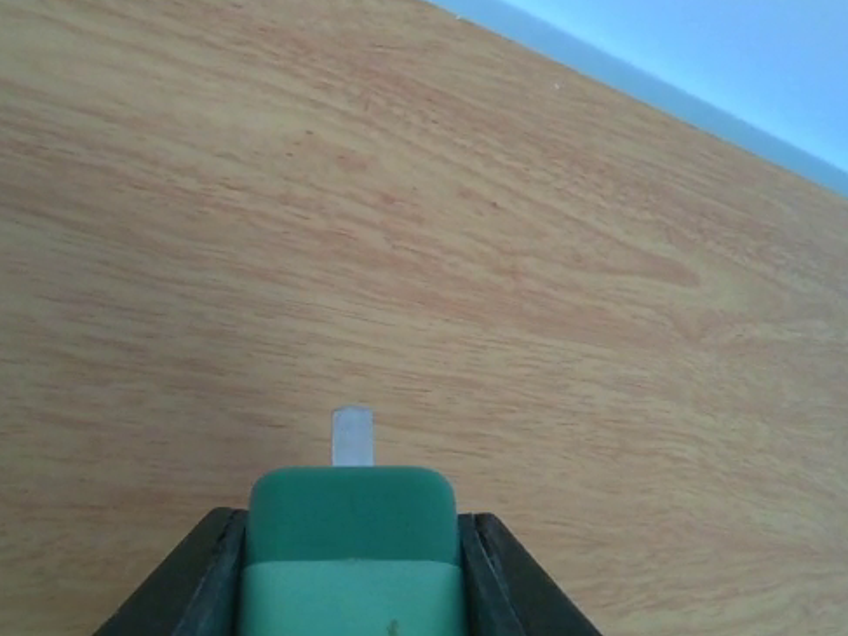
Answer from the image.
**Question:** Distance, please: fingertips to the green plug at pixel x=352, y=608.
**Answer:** 1.8 cm

